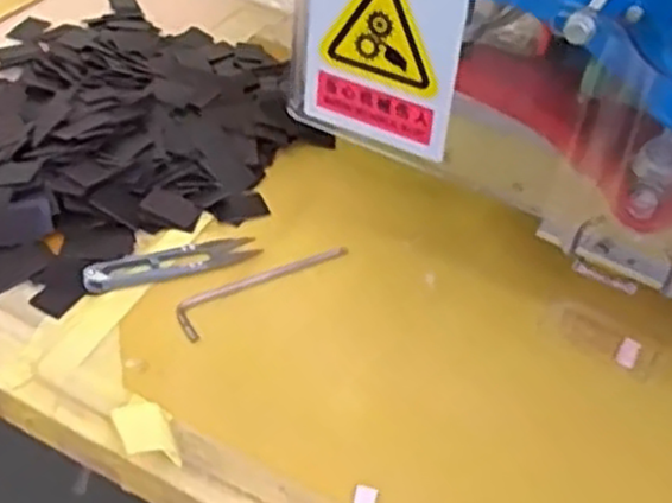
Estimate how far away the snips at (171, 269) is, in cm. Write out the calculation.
Endpoints: (82, 284), (261, 249)
Real span ≈ 10.8 cm
Span in the image = √((261 − 82)² + (284 − 249)²) = 182 px
Focal length ≈ 890 px
Depth = focal length × real span ÷ span in the image = 890 × 10.8 ÷ 182 = 52.8 cm
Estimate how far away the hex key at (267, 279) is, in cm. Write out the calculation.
Endpoints: (185, 337), (342, 246)
Real span ≈ 10.7 cm
Span in the image = √((342 − 185)² + (337 − 246)²) = 181 px
Depth = focal length × real span ÷ span in the image = 890 × 10.7 ÷ 181 = 52.6 cm
